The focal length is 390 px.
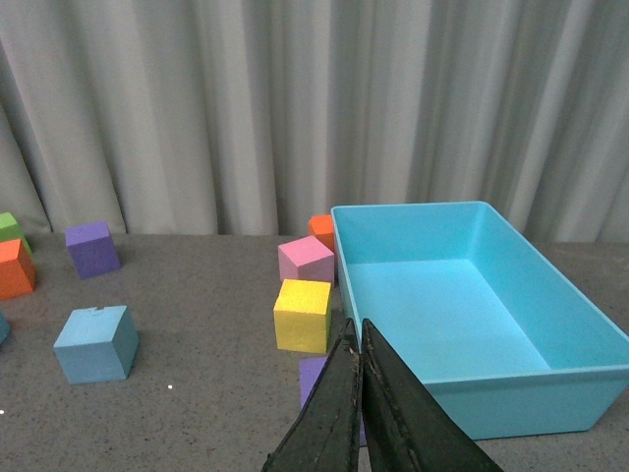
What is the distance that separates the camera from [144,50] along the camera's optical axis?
0.551 meters

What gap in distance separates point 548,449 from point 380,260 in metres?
0.339

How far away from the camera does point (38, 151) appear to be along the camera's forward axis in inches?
25.51

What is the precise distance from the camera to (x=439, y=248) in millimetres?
632

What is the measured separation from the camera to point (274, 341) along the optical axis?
48.4 centimetres

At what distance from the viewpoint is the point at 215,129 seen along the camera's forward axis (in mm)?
659

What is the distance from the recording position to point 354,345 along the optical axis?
0.087 meters

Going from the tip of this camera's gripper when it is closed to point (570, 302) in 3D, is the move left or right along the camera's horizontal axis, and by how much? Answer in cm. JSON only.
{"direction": "right", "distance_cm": 26.2}

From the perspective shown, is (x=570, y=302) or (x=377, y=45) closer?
(x=570, y=302)

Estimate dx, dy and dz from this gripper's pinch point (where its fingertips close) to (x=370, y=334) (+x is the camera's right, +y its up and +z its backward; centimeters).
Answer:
(0.5, 0.1, 0.9)

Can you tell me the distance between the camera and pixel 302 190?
2.374ft

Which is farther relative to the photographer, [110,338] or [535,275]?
[535,275]

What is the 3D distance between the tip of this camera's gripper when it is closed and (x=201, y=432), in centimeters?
34.5

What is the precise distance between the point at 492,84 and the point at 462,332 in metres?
0.372

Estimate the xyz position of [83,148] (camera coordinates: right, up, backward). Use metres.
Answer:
(-0.378, 0.150, -0.633)

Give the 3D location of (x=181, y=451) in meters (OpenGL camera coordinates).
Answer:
(-0.125, -0.197, -0.362)

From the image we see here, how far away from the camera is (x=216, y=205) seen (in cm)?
73.4

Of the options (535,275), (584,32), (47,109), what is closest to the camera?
(535,275)

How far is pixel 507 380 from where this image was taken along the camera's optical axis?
0.311m

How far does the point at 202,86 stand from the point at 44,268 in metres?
0.389

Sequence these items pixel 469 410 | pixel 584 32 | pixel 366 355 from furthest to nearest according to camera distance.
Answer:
1. pixel 584 32
2. pixel 469 410
3. pixel 366 355

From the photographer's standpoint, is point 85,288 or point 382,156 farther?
point 382,156

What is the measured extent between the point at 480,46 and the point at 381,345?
2.068ft

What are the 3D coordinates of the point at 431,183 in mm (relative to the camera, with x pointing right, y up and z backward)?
(215, 106, -721)

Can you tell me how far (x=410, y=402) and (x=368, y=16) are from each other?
0.633 meters

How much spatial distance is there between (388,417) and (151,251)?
0.670 m

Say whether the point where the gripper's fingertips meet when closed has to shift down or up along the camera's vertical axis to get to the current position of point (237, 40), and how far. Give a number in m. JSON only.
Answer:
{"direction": "up", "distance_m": 0.310}
